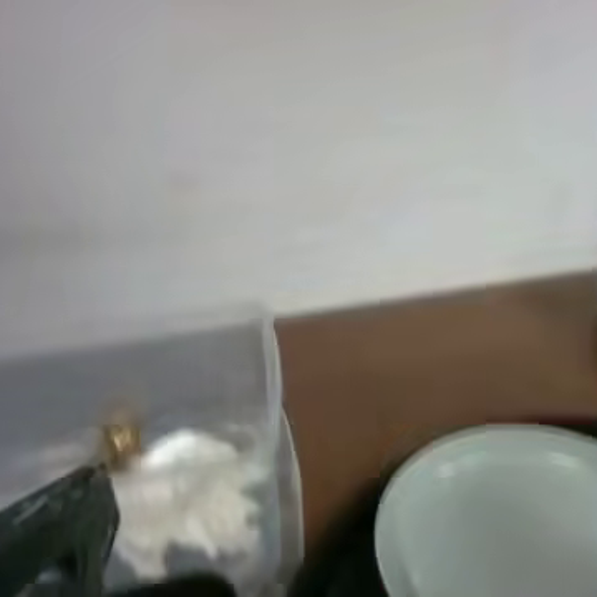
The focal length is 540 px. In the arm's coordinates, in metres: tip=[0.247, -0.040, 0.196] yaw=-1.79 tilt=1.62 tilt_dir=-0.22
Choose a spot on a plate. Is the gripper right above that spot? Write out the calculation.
Plate: at (514, 514)
Spot straight below the gripper: below the picture
Offset right in the picture: about 0.076 m
Offset up in the picture: about 0.185 m
Picture right, in the arm's axes = (cos(yaw), sin(yaw)) = (cos(-1.79), sin(-1.79)) = (-0.217, -0.976)
Picture up, in the arm's axes = (-sin(yaw), cos(yaw)) = (0.976, -0.217)
Move = offset right * picture right + offset up * picture up = 0.076 * (-0.217, -0.976) + 0.185 * (0.976, -0.217) = (0.164, -0.114) m
New position = tip + move = (0.247, -0.040) + (0.164, -0.114) = (0.411, -0.154) m
Length of the move = sqrt(0.164^2 + (-0.114)^2) = 0.200 m
Lined up (within 0.02 m)? 0.200 >= 0.02, so no
